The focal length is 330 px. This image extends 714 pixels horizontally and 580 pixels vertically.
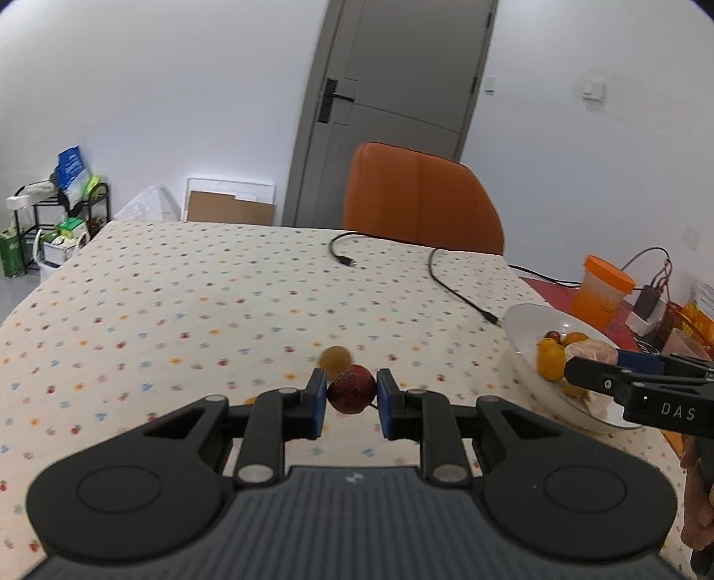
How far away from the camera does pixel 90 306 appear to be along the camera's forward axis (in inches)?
9.53

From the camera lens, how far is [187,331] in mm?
254

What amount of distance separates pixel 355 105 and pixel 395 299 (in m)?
1.429

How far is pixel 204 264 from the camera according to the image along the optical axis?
0.357 metres

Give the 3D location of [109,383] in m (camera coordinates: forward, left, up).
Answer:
(0.183, 0.175, -0.061)

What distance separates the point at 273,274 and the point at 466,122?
5.508ft

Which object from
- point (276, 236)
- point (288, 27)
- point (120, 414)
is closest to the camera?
point (120, 414)

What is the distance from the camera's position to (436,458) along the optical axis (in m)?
0.065

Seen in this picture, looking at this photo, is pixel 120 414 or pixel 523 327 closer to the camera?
pixel 120 414

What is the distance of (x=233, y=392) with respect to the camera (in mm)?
214

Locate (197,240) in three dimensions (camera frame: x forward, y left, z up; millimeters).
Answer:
(407, 212, 77)

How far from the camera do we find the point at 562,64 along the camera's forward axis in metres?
0.883

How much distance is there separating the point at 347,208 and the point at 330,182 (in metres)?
1.155

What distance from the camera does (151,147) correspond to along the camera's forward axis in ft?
4.355

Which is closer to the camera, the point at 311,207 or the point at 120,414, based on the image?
the point at 120,414

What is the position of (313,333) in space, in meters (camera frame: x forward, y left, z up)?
(0.295, 0.036, -0.032)

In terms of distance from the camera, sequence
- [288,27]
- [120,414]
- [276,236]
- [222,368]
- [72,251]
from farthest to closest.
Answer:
[288,27] → [72,251] → [276,236] → [222,368] → [120,414]

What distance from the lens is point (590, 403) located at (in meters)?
0.254

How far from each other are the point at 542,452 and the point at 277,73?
1.714 m

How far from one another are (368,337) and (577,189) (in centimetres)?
107.4

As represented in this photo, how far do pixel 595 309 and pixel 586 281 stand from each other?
0.157 feet

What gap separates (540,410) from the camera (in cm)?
26.0

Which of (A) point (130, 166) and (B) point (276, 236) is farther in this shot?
(A) point (130, 166)
